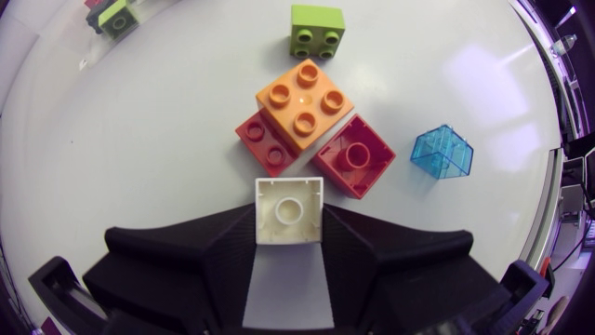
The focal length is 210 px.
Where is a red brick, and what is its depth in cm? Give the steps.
Pixel: (262, 143)
Edge pixels: (245, 121), (285, 168)
Apparent size = sqrt((285 - 245)^2 + (168 - 121)^2) = 62 px
Physical size ≈ 3.0 cm
Depth = focal length * physical size / apparent size = 210 * 3.0 / 62 = 10.2 cm
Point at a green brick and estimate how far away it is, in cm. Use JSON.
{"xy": [316, 31], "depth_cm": 10.8}
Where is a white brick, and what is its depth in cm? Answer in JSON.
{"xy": [289, 211], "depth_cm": 9.6}
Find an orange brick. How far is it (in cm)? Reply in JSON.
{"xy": [306, 100], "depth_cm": 8.7}
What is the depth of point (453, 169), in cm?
10.2
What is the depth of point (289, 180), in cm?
9.4
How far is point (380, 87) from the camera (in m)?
0.133
